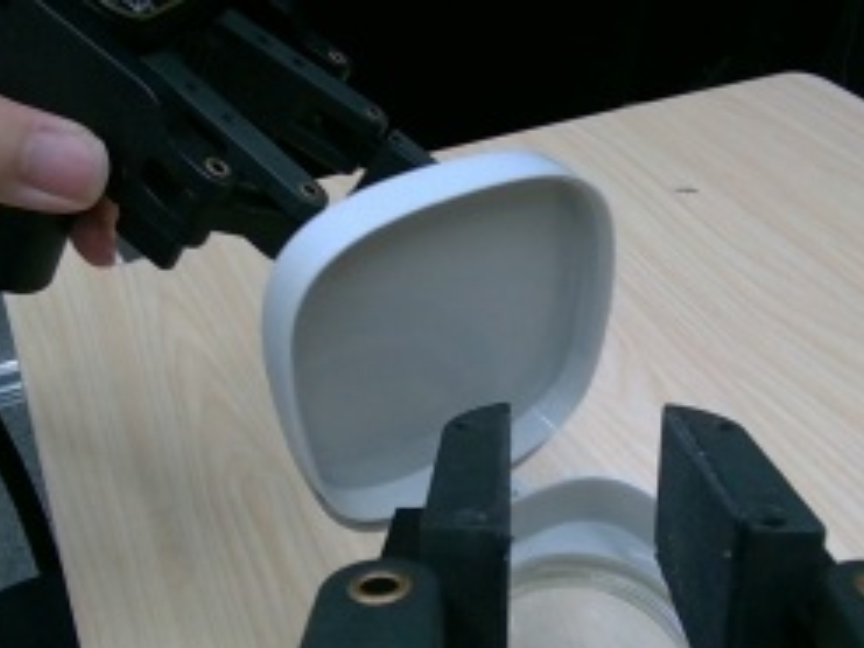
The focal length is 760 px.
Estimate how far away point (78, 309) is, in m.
0.37
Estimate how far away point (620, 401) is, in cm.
34.6
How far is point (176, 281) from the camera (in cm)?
38.6
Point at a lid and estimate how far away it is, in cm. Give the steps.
Position in the image: (442, 285)
Edges: (276, 398), (610, 247)
Size in pixels = √((610 - 276)² + (398 - 247)²) = 367 px
Physical size ≈ 7.6 cm
Depth = focal length × physical size / size in pixels = 760 × 7.6 / 367 = 15.7 cm
